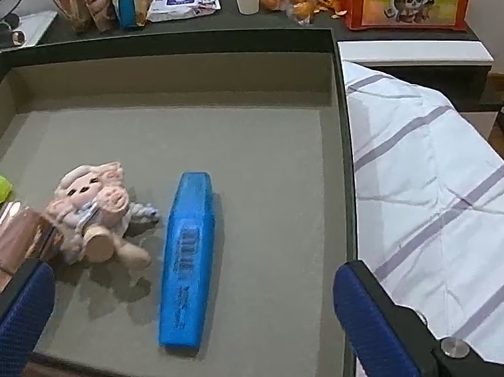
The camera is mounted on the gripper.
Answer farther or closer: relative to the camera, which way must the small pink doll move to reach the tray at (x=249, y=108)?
Farther.

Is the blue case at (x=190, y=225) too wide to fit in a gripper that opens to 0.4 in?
Yes.

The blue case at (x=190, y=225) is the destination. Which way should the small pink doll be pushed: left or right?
Right.

